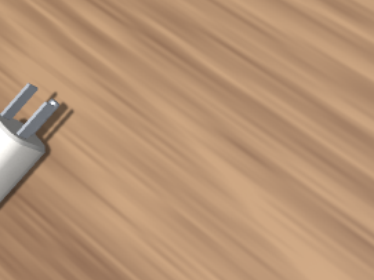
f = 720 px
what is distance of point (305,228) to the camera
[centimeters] 27.8 cm
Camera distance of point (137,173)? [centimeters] 31.1 cm
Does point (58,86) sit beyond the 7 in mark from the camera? Yes
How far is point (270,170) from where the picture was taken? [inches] 11.4 in
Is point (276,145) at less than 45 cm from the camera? Yes
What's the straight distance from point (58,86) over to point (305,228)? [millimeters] 134 mm
